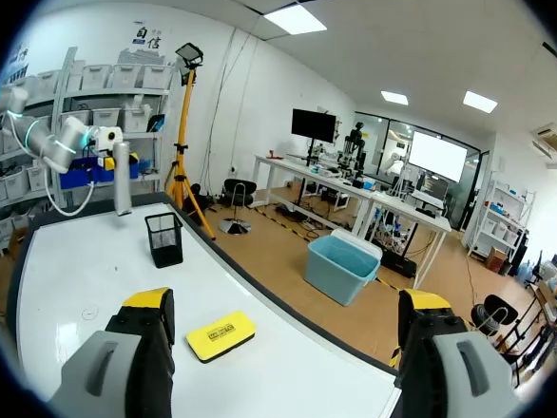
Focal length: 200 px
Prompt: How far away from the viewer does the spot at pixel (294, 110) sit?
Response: 242 centimetres

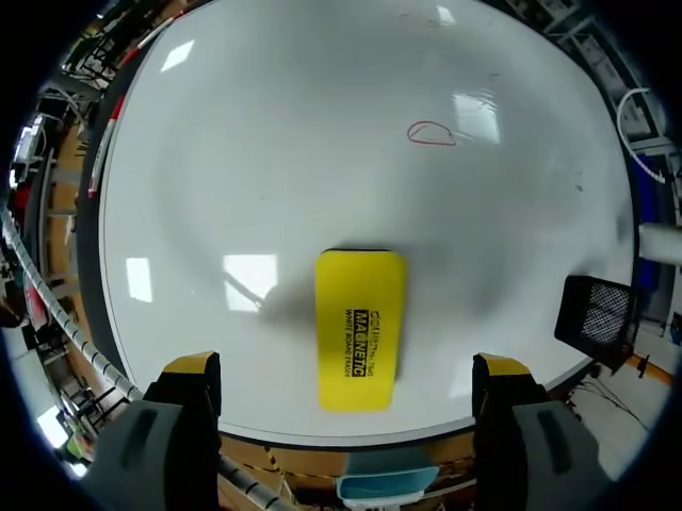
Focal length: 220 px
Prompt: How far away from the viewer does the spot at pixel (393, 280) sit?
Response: 12 centimetres

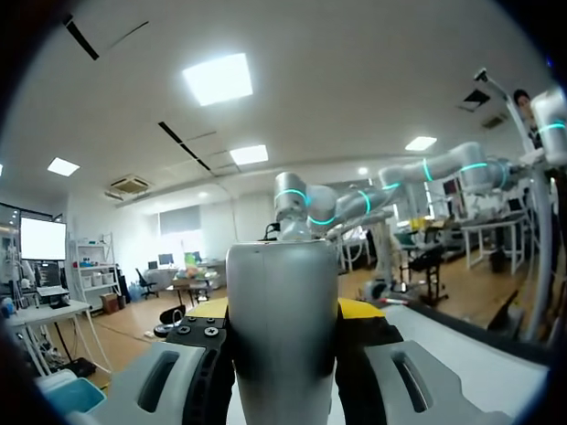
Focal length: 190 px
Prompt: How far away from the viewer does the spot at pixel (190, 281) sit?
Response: 186 centimetres

